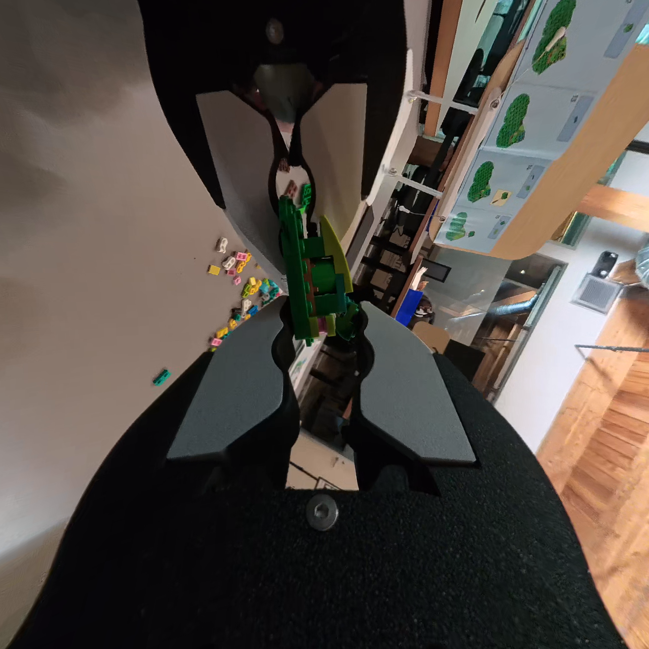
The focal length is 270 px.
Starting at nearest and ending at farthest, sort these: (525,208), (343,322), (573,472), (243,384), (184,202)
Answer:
(243,384)
(343,322)
(184,202)
(525,208)
(573,472)

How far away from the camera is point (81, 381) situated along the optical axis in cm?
19.7

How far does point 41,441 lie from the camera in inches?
7.44

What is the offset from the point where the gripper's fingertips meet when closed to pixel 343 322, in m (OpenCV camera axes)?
(0.008, 0.009, -0.026)

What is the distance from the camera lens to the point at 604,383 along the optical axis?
3.219 meters

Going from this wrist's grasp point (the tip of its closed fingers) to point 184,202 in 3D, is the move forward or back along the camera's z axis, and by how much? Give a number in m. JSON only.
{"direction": "forward", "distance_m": 0.066}

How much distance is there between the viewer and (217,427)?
68 mm

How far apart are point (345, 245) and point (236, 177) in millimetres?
57

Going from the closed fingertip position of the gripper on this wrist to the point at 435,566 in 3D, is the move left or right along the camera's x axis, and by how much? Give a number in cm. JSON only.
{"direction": "right", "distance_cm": 1.7}

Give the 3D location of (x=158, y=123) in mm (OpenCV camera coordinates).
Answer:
(-103, -125, 169)

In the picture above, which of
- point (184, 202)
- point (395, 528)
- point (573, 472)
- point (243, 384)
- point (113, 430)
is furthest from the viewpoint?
point (573, 472)

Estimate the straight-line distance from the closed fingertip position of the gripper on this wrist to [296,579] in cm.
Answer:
11.3

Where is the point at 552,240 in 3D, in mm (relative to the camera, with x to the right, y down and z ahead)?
(2909, -1074, 3469)

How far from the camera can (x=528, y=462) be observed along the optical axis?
61mm

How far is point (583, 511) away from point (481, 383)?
1589 mm

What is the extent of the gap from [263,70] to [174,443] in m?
0.140

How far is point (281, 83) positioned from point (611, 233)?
4.813 meters

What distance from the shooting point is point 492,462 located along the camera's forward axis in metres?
0.061

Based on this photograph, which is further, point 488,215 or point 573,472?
point 573,472

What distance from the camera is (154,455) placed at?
2.43 inches

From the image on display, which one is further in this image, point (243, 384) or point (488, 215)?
point (488, 215)

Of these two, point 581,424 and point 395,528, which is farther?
point 581,424

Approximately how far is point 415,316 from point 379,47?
222.2cm

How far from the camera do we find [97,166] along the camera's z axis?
0.497ft

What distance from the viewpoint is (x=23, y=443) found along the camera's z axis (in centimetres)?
17.9

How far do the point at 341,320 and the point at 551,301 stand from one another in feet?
14.549

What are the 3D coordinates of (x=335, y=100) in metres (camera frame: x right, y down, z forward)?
(0.004, -0.085, 0.103)
